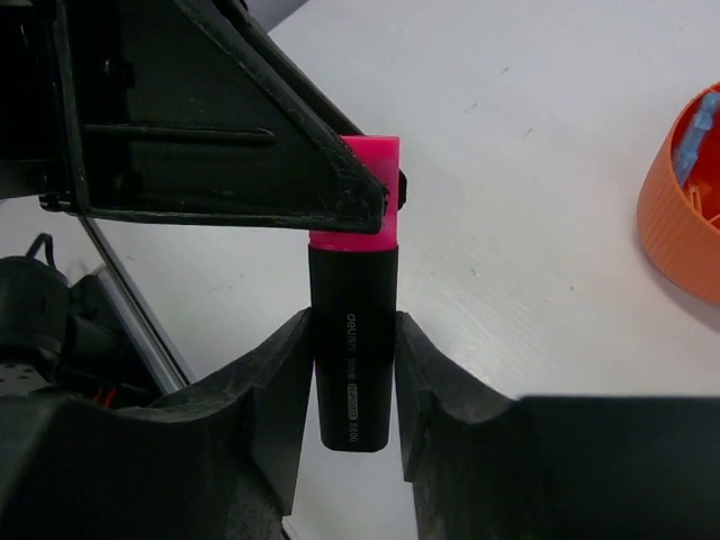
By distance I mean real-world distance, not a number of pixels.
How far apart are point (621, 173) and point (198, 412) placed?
409 mm

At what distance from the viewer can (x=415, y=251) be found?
0.39m

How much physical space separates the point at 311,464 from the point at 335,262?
0.850 feet

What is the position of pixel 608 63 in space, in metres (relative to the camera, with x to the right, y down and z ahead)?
(0.235, -0.201, 0.432)

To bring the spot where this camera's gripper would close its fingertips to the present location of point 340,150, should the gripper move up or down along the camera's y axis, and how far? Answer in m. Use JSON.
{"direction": "up", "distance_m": 0.050}

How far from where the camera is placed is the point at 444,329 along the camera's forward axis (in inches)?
14.03

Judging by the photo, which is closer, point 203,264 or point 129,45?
point 129,45

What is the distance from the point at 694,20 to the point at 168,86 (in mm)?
524

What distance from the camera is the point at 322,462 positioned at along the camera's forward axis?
334 mm

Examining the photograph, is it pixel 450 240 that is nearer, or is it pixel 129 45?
pixel 129 45

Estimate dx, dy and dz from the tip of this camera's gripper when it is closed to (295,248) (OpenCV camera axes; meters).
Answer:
(-0.066, -0.037, 0.274)

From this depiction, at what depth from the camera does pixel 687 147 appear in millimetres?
288

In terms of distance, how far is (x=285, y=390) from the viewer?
10.9cm

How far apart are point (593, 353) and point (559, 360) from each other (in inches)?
0.96

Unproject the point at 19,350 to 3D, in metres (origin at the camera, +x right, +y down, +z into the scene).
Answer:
(-0.235, 0.056, 0.292)

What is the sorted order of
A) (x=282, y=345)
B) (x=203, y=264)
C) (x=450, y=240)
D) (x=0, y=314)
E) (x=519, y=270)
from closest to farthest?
(x=282, y=345) < (x=0, y=314) < (x=519, y=270) < (x=450, y=240) < (x=203, y=264)

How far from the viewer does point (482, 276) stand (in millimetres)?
368

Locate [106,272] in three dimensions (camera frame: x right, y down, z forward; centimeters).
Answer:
(-27.9, 0.6, 46.4)

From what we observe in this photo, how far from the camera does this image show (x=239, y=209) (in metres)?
0.12

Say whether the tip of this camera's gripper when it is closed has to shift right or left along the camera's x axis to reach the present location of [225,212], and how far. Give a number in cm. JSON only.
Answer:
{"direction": "left", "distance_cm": 3.4}

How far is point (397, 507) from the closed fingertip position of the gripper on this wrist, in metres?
0.22

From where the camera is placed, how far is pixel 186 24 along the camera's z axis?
111 millimetres

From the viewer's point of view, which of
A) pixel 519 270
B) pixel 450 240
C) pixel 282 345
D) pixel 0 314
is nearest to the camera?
pixel 282 345

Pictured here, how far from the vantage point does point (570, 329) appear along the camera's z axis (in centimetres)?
33.4

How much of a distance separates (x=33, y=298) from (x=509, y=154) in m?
0.40

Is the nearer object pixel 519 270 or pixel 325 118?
pixel 325 118

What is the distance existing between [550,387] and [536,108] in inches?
10.54
